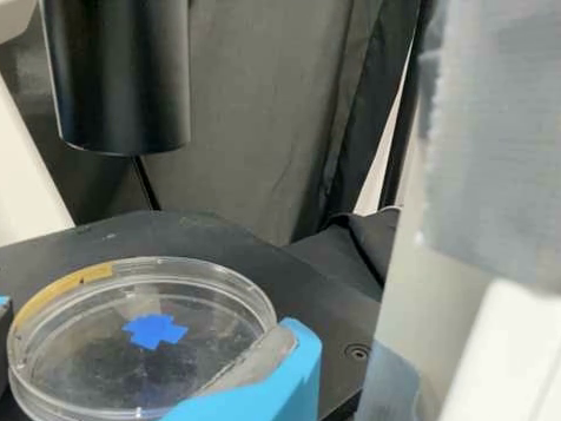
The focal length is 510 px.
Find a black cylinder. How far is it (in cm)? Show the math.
Pixel: (120, 78)
Edge pixels: (52, 79), (189, 77)
Span in the image = √((189 - 52)² + (79 - 77)²) = 137 px
Physical span ≈ 4.3 cm
Distance = focal length · physical span / span in the image = 510 · 4.3 / 137 = 16.0 cm
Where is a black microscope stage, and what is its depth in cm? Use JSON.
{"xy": [321, 295], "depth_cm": 25.4}
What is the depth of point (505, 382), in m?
0.06
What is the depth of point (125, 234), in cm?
29.1
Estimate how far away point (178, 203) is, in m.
1.02
